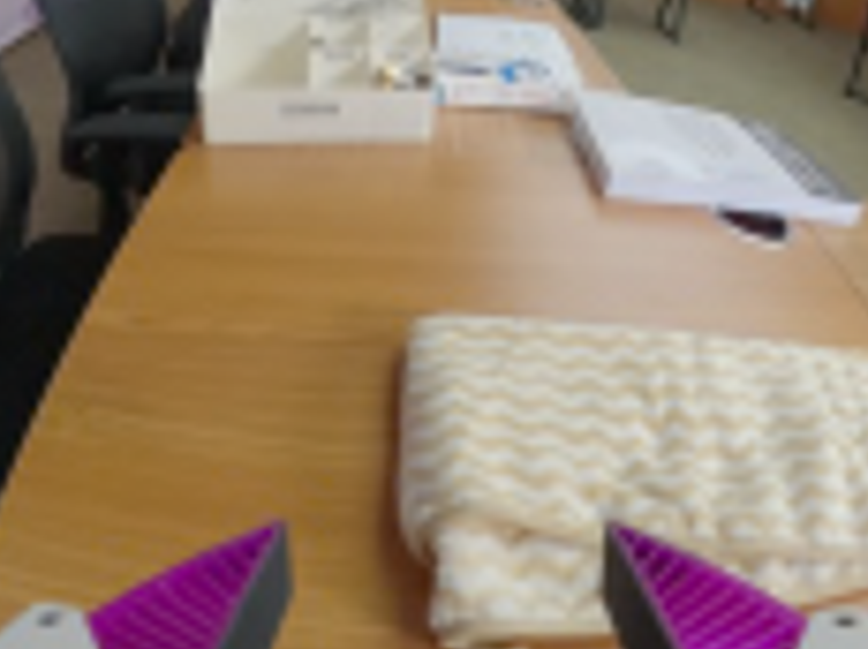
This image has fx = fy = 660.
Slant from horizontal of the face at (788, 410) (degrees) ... 11
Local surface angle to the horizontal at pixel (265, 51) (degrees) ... 51
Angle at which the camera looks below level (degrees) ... 41
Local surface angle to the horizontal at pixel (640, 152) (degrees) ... 2
